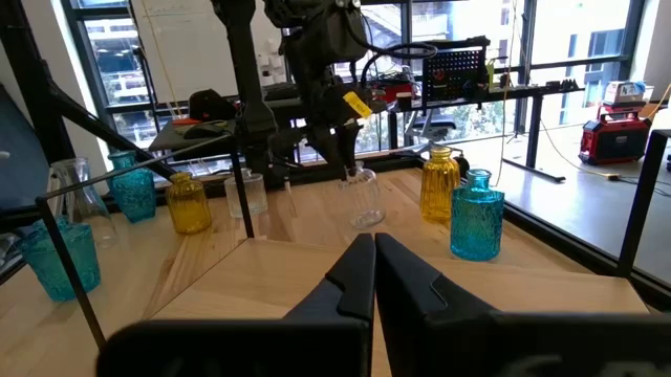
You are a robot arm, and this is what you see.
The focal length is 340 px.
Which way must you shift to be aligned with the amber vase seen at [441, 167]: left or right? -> right
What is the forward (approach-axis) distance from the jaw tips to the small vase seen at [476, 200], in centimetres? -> 29.1 cm
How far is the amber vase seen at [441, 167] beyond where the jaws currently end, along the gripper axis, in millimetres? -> 415 mm
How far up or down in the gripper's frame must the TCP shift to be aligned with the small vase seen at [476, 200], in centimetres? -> down: 10.4 cm
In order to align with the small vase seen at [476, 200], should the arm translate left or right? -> right
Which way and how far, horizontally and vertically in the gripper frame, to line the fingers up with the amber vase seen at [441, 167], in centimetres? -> right: 14.3 cm / down: 9.8 cm
